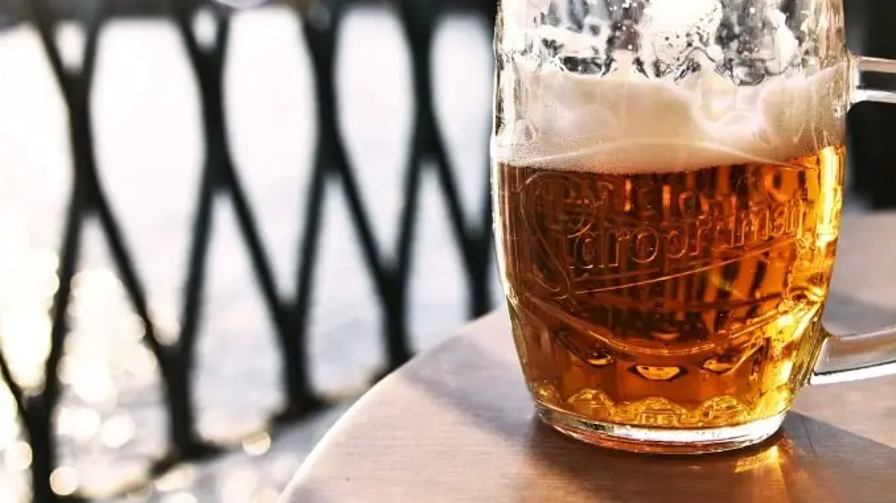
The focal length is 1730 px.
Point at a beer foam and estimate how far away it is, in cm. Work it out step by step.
Pixel: (662, 120)
Edge pixels: (502, 124), (843, 112)
Size in pixels = √((843 - 502)² + (124 - 112)²) = 341 px
True size ≈ 9.2 cm
Distance from the camera = focal length × true size / size in pixels = 1730 × 9.2 / 341 = 46.7 cm
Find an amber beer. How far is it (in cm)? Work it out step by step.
Pixel: (669, 285)
Edge pixels: (509, 302), (829, 272)
Size in pixels = √((829 - 509)² + (302 - 272)²) = 321 px
True size ≈ 8.7 cm
Distance from the camera = focal length × true size / size in pixels = 1730 × 8.7 / 321 = 46.9 cm
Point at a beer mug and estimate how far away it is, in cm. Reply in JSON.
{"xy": [703, 202], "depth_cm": 46.2}
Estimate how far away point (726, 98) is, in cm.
45.9
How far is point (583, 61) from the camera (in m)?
0.47
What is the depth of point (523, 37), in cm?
48.3
